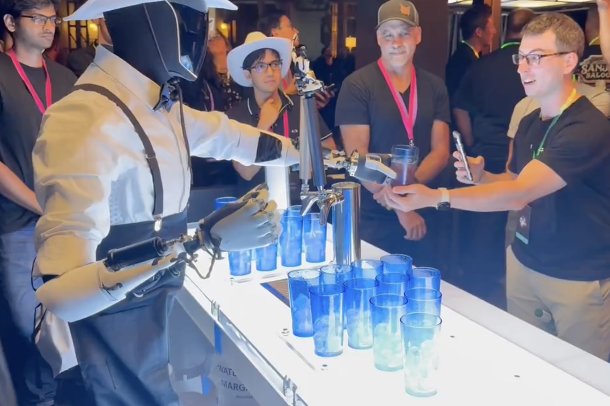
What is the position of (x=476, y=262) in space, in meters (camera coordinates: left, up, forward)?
(-0.91, -0.32, 3.21)

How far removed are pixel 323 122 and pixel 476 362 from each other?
1.44 meters

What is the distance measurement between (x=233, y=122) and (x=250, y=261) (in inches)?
13.5

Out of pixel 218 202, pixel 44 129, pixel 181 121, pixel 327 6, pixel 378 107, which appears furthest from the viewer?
pixel 327 6

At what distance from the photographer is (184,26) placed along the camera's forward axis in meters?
1.12

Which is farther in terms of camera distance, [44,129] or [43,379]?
[43,379]

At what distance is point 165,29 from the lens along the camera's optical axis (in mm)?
1102

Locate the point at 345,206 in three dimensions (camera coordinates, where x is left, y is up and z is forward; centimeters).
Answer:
(-8, -1, 127)

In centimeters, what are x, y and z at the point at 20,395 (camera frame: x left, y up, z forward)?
(112, -76, 239)

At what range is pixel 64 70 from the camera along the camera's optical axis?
255 centimetres

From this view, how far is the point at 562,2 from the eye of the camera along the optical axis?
3.81 metres

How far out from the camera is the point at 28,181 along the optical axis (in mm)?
2390

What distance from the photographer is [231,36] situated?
387cm

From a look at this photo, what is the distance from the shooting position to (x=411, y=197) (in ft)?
4.97

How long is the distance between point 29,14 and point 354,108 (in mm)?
1308

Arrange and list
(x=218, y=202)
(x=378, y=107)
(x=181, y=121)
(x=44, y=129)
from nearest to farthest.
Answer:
(x=44, y=129) → (x=181, y=121) → (x=218, y=202) → (x=378, y=107)

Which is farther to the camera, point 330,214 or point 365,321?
point 330,214

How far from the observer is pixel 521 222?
183cm

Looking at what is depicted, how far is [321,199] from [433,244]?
147 cm

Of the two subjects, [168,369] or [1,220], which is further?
[1,220]

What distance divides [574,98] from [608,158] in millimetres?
192

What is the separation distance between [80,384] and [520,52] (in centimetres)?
147

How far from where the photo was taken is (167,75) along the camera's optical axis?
3.80 ft
